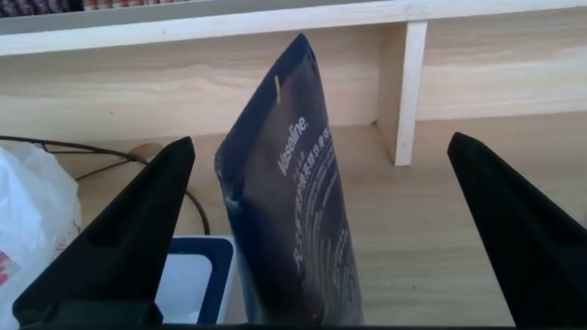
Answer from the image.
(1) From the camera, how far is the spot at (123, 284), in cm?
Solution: 7.2 cm
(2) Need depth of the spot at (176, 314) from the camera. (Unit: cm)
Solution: 18.4 cm
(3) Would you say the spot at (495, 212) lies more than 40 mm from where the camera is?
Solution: yes
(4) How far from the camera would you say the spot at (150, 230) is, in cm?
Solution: 8.5 cm
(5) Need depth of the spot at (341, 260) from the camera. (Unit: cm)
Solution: 12.2 cm
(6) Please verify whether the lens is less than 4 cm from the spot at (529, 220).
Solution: no
